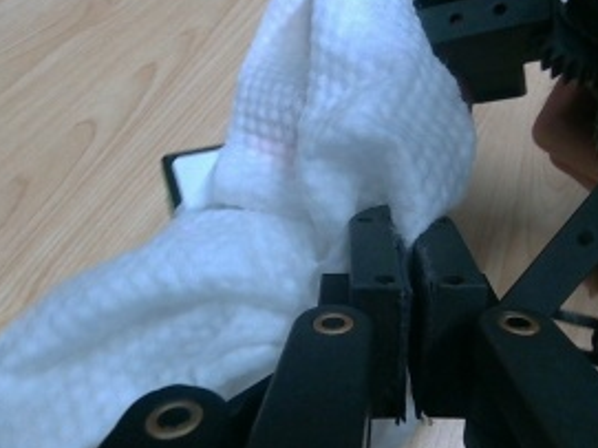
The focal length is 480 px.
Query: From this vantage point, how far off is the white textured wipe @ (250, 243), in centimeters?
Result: Around 12.2 centimeters.
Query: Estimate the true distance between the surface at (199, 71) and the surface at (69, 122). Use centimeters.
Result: Around 7.1 centimeters.
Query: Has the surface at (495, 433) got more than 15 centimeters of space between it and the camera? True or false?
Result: False.
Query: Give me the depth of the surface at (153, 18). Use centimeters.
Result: Around 29.8 centimeters.
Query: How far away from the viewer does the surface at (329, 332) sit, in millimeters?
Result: Around 68 millimeters.
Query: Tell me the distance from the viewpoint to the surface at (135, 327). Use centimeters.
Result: Around 12.9 centimeters.
